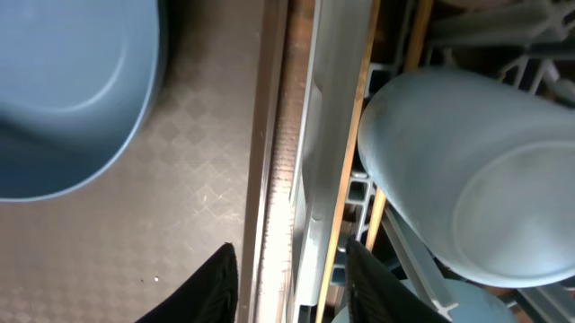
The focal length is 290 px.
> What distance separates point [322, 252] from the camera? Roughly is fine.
10cm
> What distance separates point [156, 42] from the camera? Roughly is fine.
13cm
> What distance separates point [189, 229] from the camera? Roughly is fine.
22cm
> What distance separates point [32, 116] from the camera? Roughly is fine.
19cm
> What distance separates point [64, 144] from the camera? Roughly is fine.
19cm
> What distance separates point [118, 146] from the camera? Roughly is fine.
15cm
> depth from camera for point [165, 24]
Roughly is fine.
15cm
